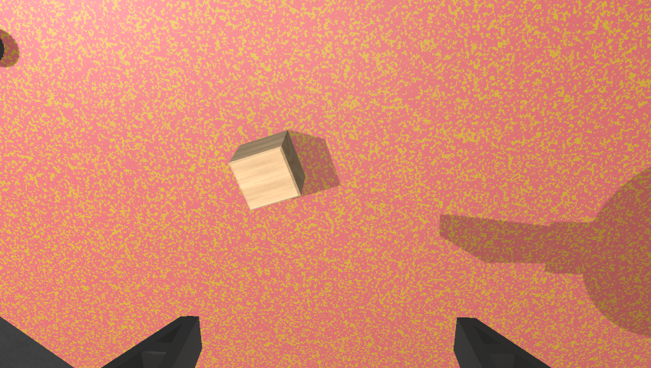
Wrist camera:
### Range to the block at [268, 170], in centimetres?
Approx. 19.5 centimetres.

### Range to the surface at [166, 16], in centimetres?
Approx. 19.4 centimetres.

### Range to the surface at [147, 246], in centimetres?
Approx. 24.4 centimetres.

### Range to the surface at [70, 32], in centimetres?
Approx. 19.8 centimetres.

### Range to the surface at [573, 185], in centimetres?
Approx. 22.0 centimetres.

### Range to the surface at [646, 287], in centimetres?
Approx. 24.3 centimetres.

